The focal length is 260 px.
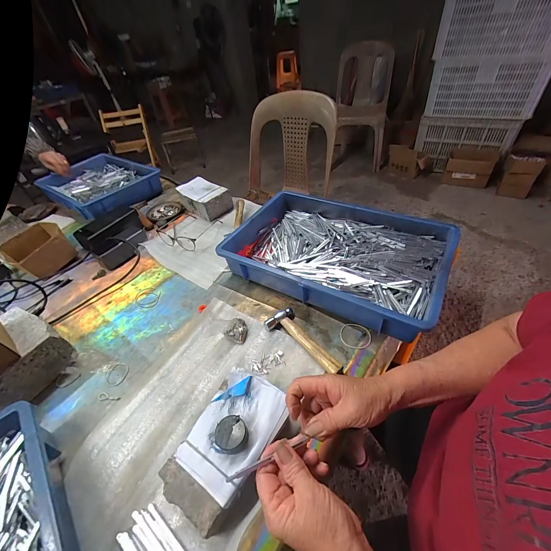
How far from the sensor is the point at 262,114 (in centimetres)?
95.2

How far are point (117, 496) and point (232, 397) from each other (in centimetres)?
17.3

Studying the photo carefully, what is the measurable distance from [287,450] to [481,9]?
1.712 m

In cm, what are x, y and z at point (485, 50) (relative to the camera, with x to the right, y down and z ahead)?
(92.0, -98.4, 115.5)

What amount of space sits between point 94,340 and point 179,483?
334 mm

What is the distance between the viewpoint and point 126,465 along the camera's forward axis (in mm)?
344

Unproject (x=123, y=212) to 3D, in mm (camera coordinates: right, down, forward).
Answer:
(-409, -168, 709)

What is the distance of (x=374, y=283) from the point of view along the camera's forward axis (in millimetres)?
483

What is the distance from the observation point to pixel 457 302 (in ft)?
3.486

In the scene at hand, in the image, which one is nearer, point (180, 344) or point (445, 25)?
point (180, 344)

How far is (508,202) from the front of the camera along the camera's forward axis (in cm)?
137.9

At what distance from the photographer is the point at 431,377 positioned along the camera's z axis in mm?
296

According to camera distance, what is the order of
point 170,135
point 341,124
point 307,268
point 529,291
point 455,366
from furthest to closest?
point 170,135, point 341,124, point 529,291, point 307,268, point 455,366

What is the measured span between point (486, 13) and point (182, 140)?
1.846 meters

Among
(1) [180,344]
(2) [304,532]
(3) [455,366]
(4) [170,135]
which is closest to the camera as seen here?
(2) [304,532]

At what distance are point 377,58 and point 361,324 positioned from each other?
5.251 feet

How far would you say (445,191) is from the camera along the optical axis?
1.549 m

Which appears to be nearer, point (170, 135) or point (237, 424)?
point (237, 424)

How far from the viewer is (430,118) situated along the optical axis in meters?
1.439

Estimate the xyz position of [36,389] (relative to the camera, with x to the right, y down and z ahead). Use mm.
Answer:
(-391, 187, 432)

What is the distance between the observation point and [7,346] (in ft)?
1.271

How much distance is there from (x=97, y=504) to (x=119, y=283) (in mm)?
420

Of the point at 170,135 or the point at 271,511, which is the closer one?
the point at 271,511
